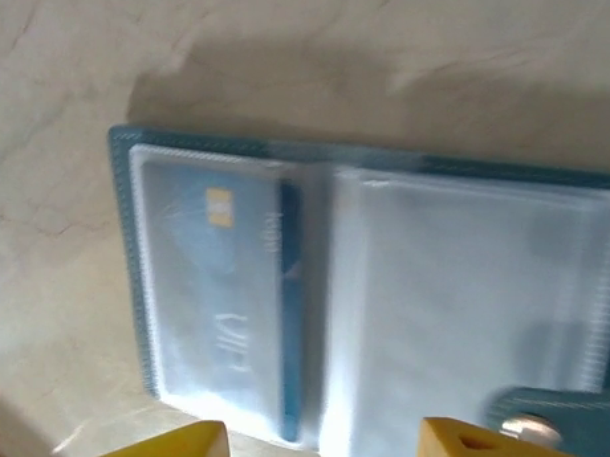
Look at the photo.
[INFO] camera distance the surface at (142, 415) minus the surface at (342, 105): 77 millimetres
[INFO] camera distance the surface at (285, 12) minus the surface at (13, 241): -80 millimetres
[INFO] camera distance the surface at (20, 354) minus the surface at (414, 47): 116 millimetres
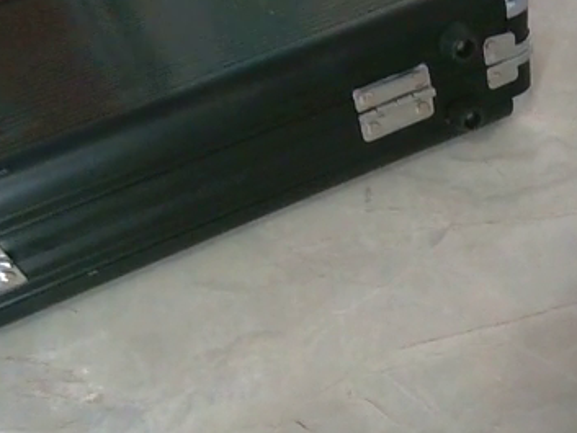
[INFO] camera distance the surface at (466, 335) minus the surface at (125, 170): -39 millimetres
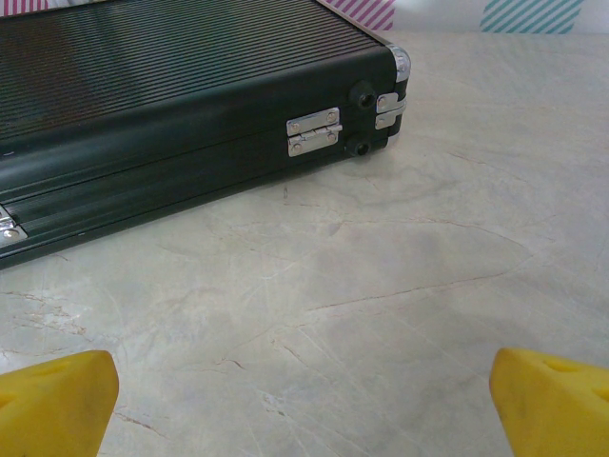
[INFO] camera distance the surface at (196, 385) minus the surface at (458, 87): -155 millimetres
